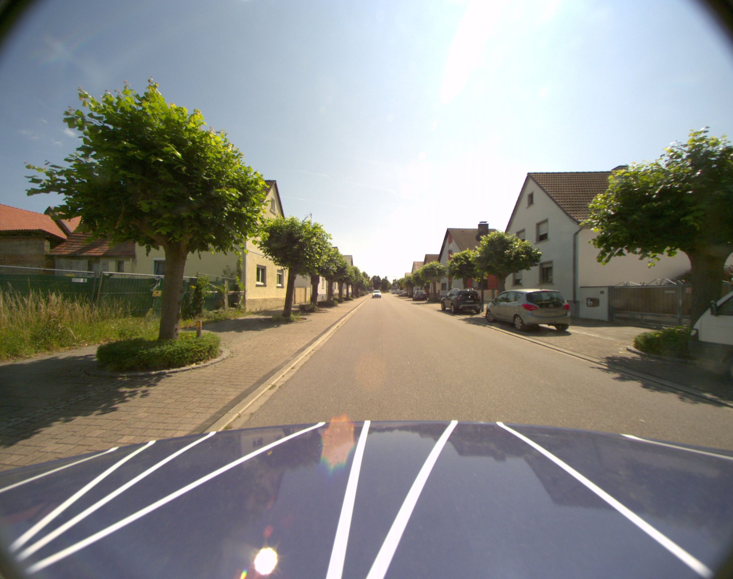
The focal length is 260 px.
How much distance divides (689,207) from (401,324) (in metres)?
9.06

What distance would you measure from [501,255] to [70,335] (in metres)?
17.0

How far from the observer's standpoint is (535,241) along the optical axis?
17.2 metres

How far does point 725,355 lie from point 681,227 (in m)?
2.84

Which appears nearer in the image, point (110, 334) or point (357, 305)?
point (110, 334)

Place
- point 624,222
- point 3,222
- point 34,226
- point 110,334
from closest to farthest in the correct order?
point 624,222
point 110,334
point 3,222
point 34,226

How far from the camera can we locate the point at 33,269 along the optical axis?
1512cm

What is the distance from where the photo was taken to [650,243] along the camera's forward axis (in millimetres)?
6169

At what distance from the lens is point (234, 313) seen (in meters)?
13.4

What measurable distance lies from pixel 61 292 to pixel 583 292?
20275 mm

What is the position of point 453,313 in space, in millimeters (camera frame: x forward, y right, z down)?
(17185, 5683, 1427)

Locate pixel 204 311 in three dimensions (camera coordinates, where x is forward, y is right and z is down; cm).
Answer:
(1188, -752, 86)

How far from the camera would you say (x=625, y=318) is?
11167 mm

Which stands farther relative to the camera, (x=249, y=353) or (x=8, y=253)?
(x=8, y=253)

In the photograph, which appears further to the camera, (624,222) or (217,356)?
(624,222)

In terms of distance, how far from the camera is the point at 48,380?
455cm

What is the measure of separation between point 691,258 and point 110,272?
80.0 ft

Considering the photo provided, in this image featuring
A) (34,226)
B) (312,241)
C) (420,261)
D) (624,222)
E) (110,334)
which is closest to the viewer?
(624,222)

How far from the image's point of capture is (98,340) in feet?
22.4

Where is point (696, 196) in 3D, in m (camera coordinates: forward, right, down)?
(5.37, 6.87, -2.00)

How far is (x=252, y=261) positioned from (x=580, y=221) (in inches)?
717

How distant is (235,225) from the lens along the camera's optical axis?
5.43 metres

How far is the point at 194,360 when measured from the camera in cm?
511
